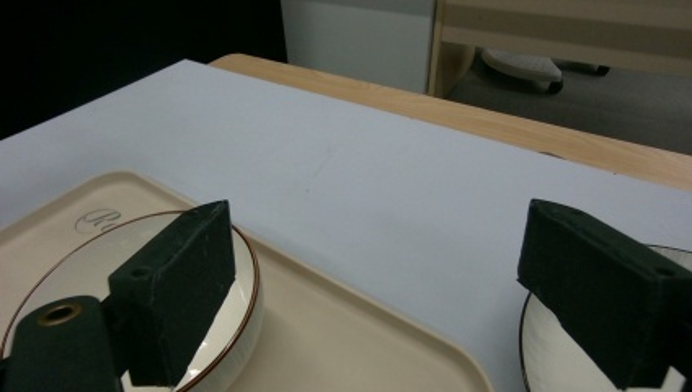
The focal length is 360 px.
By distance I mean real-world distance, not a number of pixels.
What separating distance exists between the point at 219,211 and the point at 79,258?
6.22 inches

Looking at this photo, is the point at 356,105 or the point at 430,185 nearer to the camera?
the point at 430,185

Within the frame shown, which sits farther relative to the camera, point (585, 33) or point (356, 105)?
point (585, 33)

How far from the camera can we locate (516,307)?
0.224 m

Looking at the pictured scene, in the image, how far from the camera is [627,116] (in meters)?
1.416

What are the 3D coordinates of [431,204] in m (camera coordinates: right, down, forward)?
(0.072, 0.008, 0.297)

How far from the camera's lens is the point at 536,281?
3.62 inches

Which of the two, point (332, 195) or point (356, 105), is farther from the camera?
point (356, 105)

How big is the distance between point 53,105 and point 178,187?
79.1 centimetres

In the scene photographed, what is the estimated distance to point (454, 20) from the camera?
1266 mm

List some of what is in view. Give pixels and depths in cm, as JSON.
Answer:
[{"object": "bowl", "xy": [88, 267], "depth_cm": 19.5}]

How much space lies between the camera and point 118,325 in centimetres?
6.1

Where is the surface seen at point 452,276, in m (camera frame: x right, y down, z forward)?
(0.074, 0.056, 0.244)

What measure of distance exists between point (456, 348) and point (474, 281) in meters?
0.056

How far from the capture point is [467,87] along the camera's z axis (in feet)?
5.505

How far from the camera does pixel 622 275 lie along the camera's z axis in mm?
67

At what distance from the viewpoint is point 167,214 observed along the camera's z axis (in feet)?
0.697

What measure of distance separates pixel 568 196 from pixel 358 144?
197 millimetres
